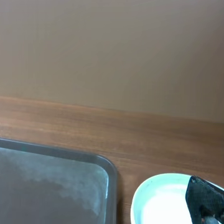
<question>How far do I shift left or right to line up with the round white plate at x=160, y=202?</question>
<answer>For the round white plate at x=160, y=202: 10.9cm right.</answer>
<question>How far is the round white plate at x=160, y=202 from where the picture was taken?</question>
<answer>Around 31.2cm.</answer>
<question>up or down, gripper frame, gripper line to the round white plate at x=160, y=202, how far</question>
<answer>Estimate: 18.8cm down.</answer>
